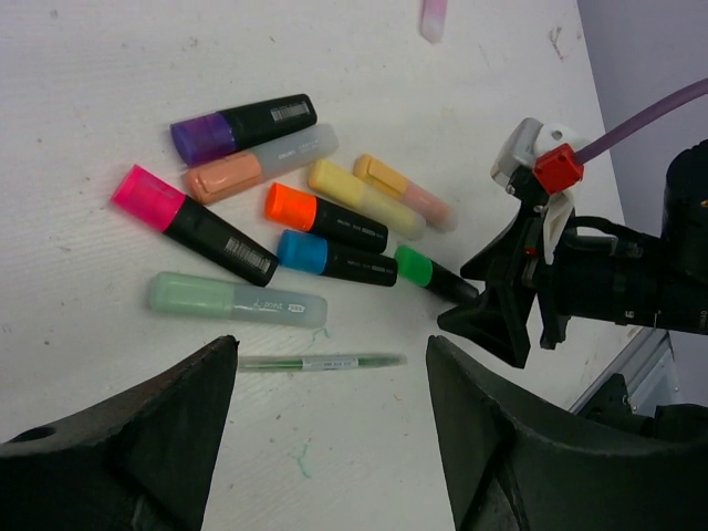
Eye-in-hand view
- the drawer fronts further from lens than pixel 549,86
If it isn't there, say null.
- null
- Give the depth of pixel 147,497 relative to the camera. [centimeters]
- The camera is 8.2 cm from pixel 147,497.
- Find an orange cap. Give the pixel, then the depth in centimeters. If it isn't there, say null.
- 288,206, 29.4 cm
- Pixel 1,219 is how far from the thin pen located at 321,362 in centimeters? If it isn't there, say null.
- Best guess: 20.1 cm.
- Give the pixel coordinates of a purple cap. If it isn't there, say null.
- 201,137
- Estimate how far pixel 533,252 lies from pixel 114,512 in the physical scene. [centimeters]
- That's roughly 25.5 cm.
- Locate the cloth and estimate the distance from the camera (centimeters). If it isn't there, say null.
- null
